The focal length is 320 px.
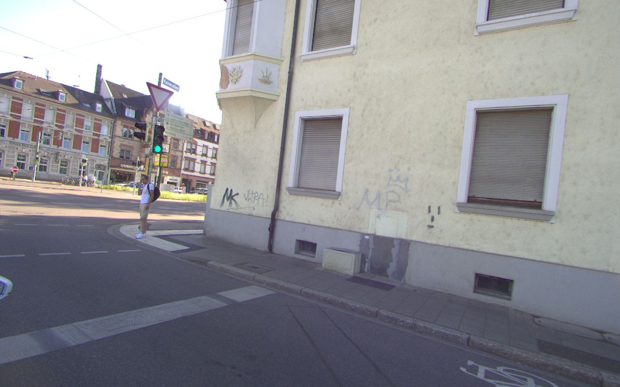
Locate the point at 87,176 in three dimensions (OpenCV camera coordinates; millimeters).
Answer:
(-35966, -3948, 51225)

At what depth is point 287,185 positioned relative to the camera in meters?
8.25

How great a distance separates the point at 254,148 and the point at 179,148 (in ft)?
204

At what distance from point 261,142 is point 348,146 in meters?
2.66

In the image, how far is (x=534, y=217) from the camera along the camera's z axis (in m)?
5.42

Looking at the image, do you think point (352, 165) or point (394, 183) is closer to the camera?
point (394, 183)

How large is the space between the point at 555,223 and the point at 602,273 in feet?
3.04

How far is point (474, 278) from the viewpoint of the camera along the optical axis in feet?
19.3

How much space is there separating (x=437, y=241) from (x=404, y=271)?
87cm

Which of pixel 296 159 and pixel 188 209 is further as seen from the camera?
pixel 188 209

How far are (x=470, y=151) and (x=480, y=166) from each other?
364 millimetres

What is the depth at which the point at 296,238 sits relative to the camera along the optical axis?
793 cm

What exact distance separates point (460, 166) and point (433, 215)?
3.41 ft

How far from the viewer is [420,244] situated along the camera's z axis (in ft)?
21.0

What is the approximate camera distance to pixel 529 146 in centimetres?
572

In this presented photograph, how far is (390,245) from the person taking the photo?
669 centimetres

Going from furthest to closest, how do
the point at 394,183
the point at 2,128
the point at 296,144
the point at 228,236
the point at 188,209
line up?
1. the point at 2,128
2. the point at 188,209
3. the point at 228,236
4. the point at 296,144
5. the point at 394,183

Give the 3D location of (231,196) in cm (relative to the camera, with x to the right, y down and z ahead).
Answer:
(-233, -15, 925)

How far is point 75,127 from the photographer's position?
162ft

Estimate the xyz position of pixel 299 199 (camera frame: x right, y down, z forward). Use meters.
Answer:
(-0.30, -0.07, 8.03)

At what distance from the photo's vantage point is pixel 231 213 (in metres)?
9.17

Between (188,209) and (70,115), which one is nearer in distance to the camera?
(188,209)

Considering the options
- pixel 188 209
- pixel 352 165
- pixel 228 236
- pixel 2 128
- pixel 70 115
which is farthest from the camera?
pixel 70 115
